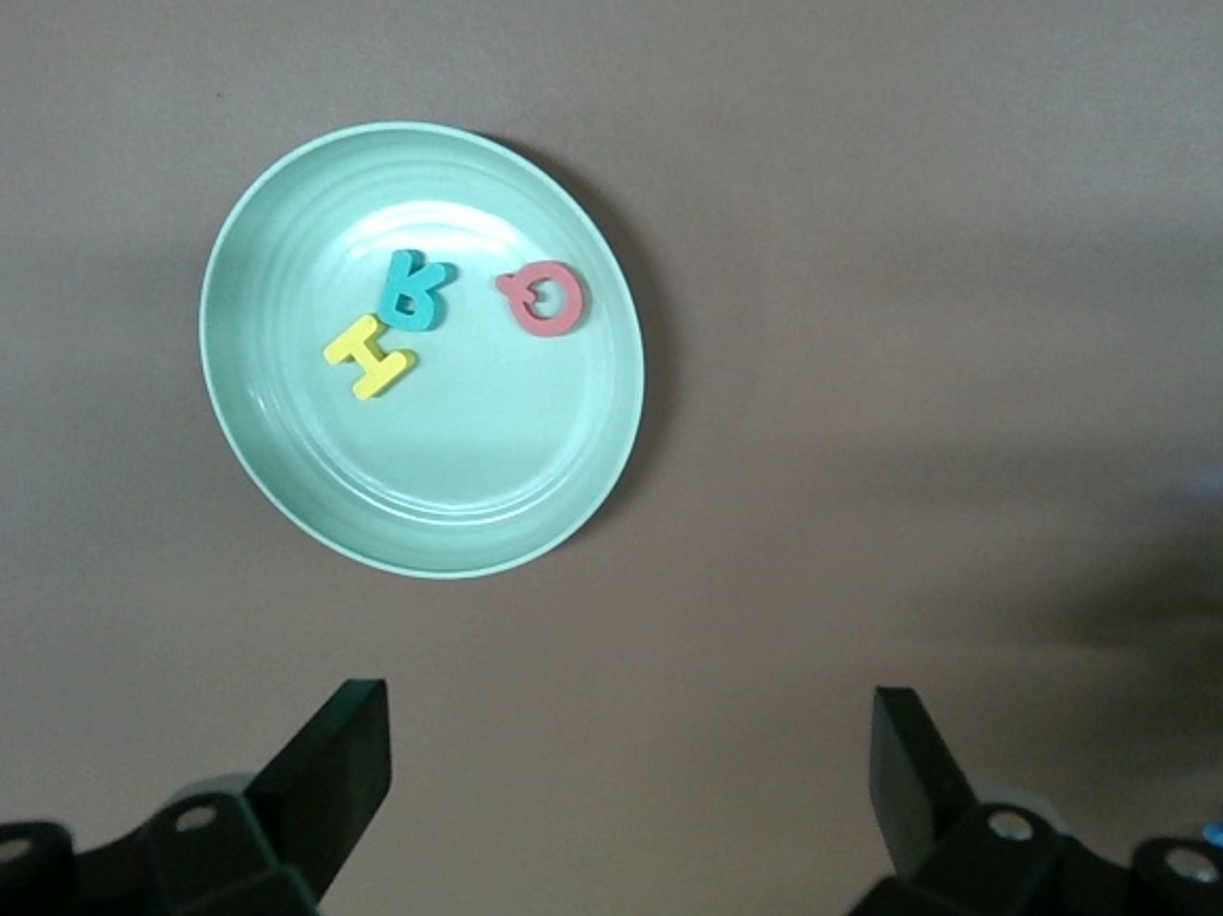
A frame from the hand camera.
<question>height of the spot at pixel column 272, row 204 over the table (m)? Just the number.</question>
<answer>0.018</answer>
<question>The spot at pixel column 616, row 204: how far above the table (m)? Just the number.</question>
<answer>0.000</answer>
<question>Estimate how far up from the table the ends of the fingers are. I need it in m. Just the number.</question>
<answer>0.216</answer>
